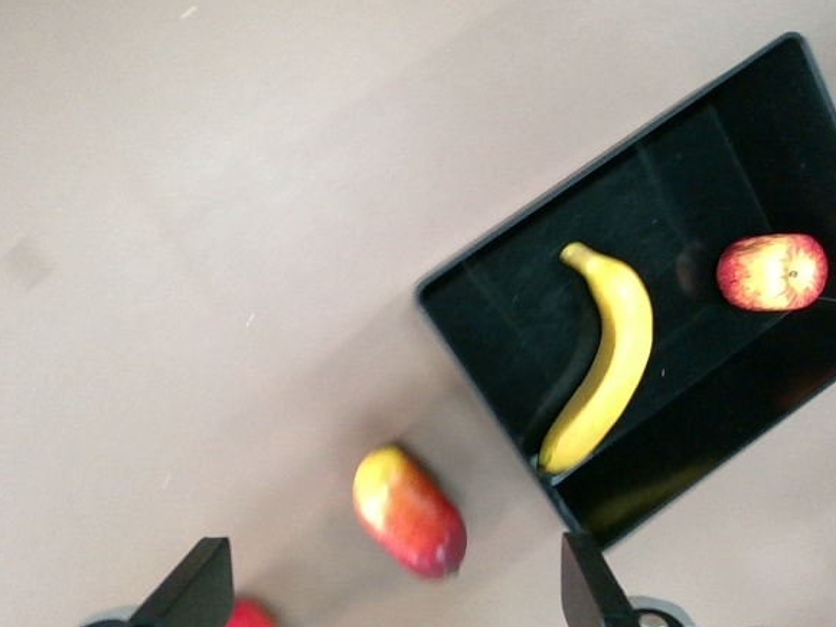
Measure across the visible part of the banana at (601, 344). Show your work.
Physical size ≈ 16.5 cm
Edge pixels: (589, 453), (611, 258)
Size in pixels = √((611 - 589)² + (453 - 258)²) = 196 px
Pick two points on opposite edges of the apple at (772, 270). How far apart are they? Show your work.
Physical size ≈ 6.1 cm
Edge pixels: (772, 234), (772, 310)
Size in pixels = 310 - 234 = 76 px
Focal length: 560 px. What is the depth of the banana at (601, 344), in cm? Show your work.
Distance from the camera = focal length · physical size / size in pixels = 560 · 16.5 / 196 = 47.1 cm
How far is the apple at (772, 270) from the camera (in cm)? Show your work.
Distance from the camera = focal length · physical size / size in pixels = 560 · 6.1 / 76 = 44.9 cm
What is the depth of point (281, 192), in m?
0.427
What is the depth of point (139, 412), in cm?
43.1
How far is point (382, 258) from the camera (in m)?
0.447
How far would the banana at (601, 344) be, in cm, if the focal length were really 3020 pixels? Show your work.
Distance from the camera = focal length · physical size / size in pixels = 3020 · 16.5 / 196 = 254.2 cm
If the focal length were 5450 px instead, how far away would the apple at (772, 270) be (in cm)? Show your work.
Distance from the camera = focal length · physical size / size in pixels = 5450 · 6.1 / 76 = 437.4 cm
